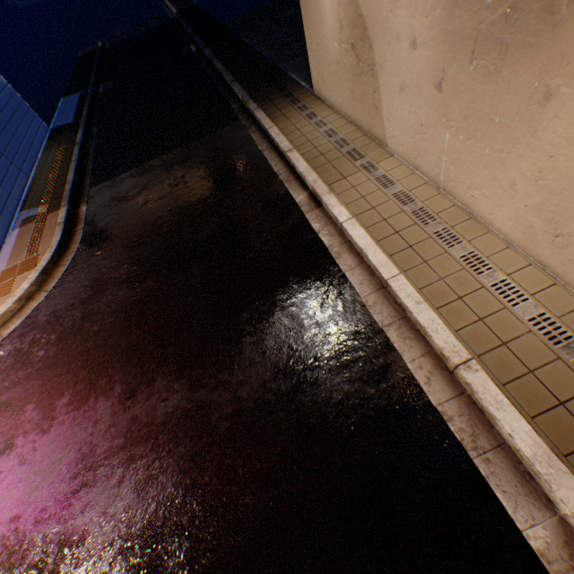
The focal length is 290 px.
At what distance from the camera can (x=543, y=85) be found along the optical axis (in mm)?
2715

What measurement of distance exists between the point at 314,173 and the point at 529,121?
11.5 feet

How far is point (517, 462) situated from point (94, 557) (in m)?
4.60

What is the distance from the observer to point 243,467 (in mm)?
3348

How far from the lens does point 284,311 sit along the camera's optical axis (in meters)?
4.41

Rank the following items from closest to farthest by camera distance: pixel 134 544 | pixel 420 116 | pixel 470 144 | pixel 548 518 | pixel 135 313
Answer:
pixel 548 518 → pixel 134 544 → pixel 470 144 → pixel 420 116 → pixel 135 313

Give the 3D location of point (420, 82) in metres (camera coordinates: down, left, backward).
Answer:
(-2.94, -1.91, -4.12)

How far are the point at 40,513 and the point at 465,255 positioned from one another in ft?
21.2

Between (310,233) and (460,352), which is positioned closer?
(460,352)

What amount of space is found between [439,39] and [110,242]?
6.99m

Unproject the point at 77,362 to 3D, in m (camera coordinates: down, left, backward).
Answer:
(1.28, 3.54, -4.86)

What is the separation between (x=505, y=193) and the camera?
3.61 meters

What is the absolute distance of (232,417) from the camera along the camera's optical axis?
3701 mm

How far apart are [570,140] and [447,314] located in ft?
6.67

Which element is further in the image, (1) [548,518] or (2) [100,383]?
(2) [100,383]

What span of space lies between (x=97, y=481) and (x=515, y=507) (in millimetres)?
4653

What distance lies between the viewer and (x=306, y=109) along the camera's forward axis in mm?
7434

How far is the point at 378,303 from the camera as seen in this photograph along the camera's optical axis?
4074 mm

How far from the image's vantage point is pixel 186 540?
3090 millimetres

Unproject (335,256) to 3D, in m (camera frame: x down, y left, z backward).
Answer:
(-0.50, -0.81, -4.74)

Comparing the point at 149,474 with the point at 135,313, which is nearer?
the point at 149,474

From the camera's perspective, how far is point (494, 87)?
3.15m

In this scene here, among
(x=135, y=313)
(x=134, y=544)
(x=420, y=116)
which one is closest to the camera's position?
(x=134, y=544)
